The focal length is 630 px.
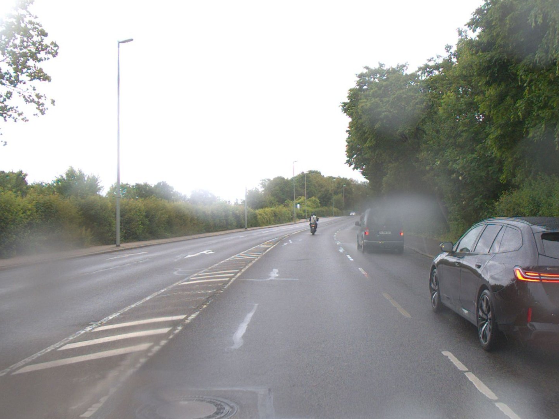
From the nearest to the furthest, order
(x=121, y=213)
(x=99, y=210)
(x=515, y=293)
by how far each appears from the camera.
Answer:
(x=515, y=293) < (x=99, y=210) < (x=121, y=213)

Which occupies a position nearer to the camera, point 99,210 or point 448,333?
point 448,333

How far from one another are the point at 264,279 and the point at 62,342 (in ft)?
25.3

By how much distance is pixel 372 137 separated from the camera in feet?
114

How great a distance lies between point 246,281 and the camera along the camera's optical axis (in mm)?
14513

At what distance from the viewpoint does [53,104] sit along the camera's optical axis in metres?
20.5

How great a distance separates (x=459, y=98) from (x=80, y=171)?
2869 cm

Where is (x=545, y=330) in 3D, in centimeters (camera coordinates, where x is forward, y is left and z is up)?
(584, -253, -109)

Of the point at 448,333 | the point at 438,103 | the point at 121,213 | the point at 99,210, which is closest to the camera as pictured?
the point at 448,333

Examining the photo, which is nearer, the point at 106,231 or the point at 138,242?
the point at 106,231

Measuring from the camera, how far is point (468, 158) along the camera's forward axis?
2618 centimetres

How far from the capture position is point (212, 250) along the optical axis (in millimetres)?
27809

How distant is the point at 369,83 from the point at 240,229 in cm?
3497

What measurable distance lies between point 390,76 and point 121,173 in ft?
51.3

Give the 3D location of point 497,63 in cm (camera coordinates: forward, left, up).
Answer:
(1804, -636, 408)

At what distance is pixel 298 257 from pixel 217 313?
12.5 metres

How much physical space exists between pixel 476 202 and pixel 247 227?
49922 millimetres

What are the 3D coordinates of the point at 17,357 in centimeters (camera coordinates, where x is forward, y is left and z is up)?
(693, 280, -151)

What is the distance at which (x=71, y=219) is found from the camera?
102 ft

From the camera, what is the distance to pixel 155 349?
7.22m

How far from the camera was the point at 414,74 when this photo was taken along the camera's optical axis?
117ft

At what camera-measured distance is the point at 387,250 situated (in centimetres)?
2522

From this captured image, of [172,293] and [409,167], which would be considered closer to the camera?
[172,293]
